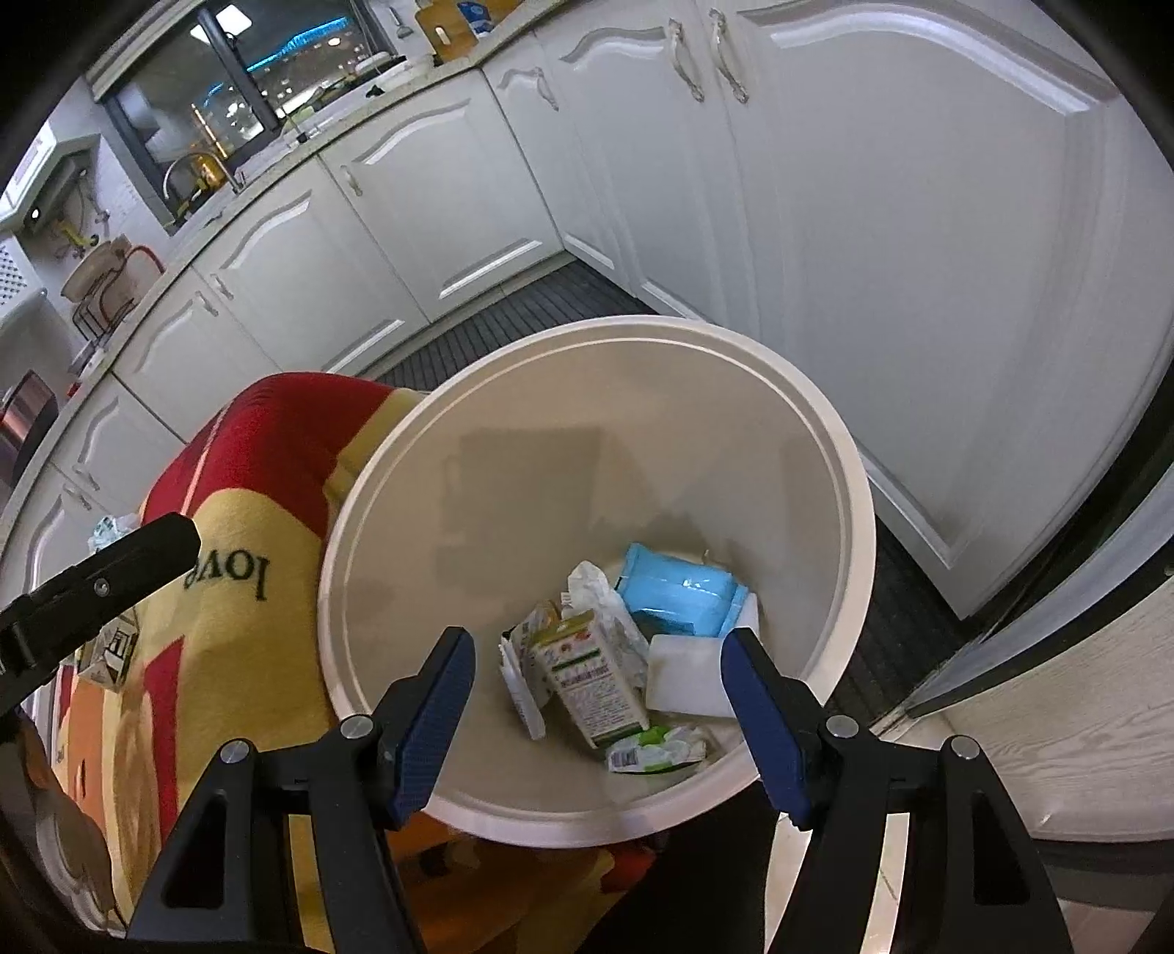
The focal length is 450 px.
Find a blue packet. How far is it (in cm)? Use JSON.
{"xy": [679, 599], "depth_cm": 36.4}
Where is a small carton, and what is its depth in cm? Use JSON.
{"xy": [591, 679], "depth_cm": 32.8}
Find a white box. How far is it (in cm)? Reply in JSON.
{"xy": [687, 672], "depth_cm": 33.5}
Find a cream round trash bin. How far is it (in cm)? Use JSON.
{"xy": [852, 470], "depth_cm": 15.4}
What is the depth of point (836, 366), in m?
0.447
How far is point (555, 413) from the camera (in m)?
0.294
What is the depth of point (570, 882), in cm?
28.4
